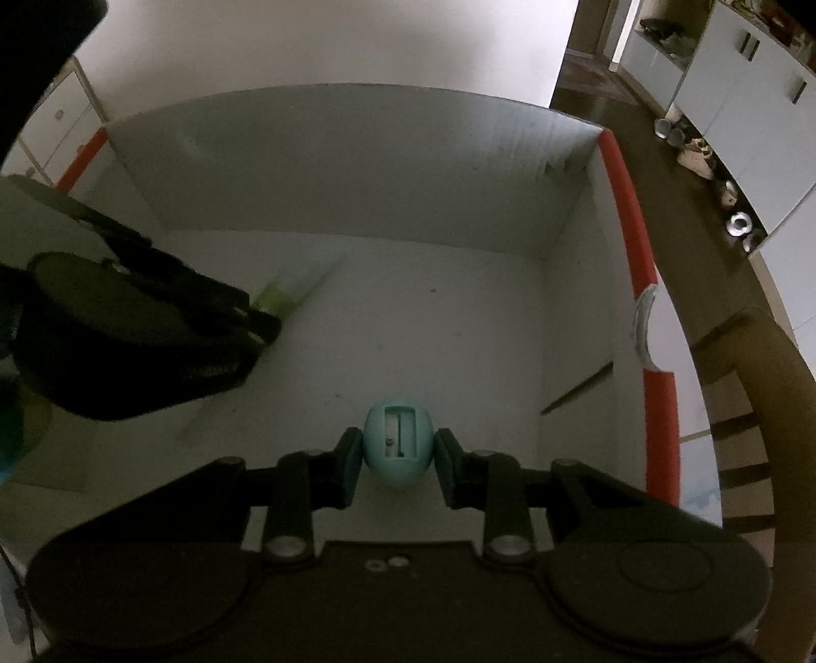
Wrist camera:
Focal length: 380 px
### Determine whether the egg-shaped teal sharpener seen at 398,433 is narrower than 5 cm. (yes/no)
Yes.

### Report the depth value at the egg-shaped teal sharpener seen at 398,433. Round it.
14 cm.

